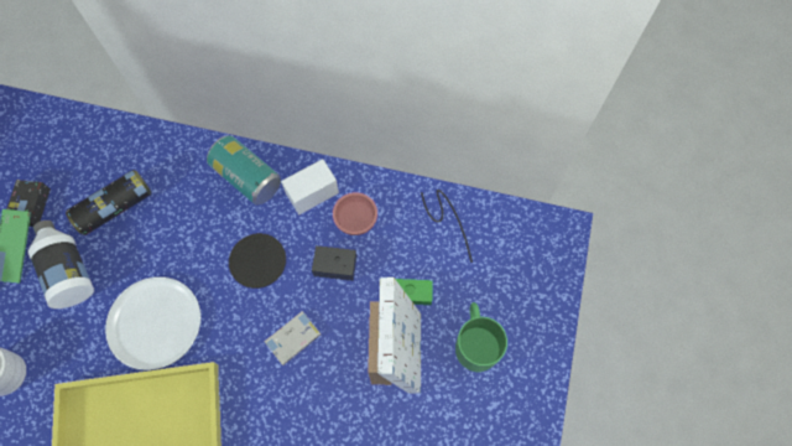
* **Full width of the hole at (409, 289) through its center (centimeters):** 1.8 centimetres
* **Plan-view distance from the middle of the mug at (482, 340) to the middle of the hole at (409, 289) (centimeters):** 14.4 centimetres
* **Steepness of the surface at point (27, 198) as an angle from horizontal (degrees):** 0°
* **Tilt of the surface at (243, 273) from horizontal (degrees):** 0°
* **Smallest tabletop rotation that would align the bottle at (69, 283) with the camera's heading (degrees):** 29°
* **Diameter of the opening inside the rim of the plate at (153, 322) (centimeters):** 14.9 centimetres
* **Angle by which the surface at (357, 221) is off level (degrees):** 0°
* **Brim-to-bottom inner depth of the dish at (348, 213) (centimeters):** 1.9 centimetres
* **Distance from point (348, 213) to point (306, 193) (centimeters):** 8.6 centimetres
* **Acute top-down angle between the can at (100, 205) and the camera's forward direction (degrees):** 53°
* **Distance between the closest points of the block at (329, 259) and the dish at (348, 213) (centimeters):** 3.1 centimetres
